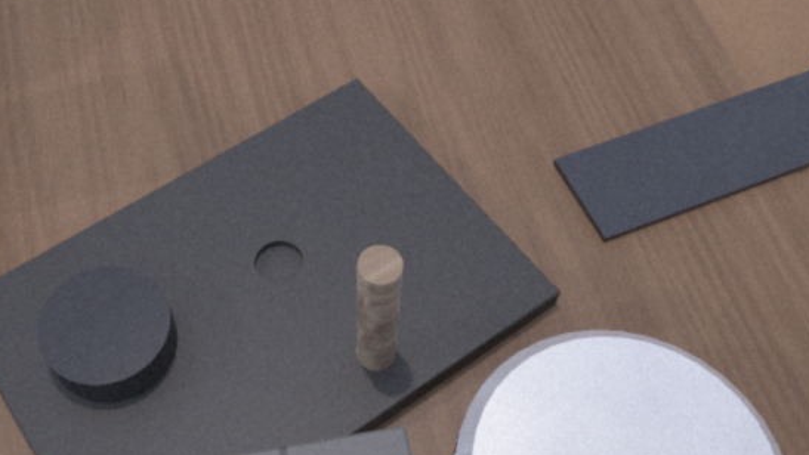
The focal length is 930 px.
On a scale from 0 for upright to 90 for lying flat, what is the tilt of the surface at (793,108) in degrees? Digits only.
90
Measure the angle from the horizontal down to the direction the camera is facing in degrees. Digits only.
58
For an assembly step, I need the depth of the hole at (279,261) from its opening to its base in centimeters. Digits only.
0.3
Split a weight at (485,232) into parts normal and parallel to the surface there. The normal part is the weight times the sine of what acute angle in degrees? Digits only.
90
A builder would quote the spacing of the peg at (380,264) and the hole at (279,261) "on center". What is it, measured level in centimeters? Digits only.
4.4
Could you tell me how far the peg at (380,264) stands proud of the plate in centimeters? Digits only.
5.3
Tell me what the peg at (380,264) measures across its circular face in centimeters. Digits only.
1.2
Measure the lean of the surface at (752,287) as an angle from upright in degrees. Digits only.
90
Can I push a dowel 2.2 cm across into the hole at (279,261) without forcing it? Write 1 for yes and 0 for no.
0
